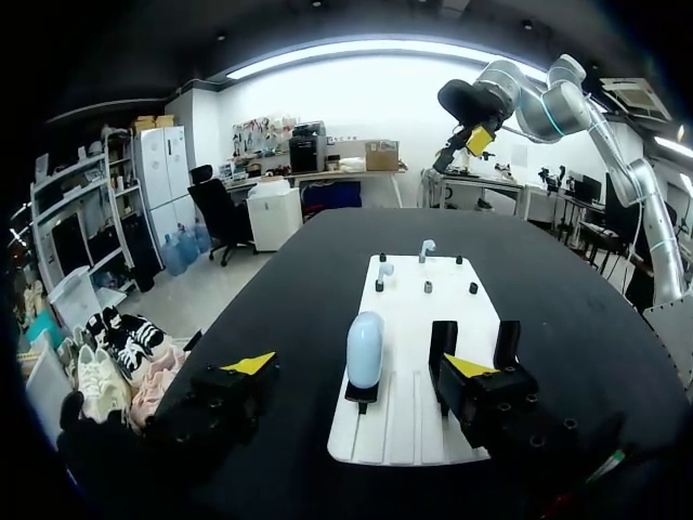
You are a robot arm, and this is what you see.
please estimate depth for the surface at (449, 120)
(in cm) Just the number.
234.1
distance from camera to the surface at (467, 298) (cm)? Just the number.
25.8
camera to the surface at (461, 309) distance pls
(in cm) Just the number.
24.1
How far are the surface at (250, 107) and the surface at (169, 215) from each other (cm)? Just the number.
198.5
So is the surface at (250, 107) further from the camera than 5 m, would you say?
Nope
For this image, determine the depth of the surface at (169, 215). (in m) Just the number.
2.152
